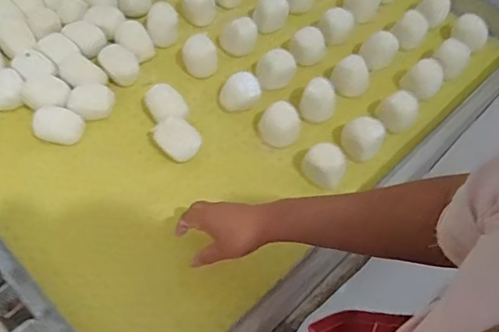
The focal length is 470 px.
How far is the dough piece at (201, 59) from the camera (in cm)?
82.3
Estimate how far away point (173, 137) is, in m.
0.711
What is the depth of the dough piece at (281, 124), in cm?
75.5
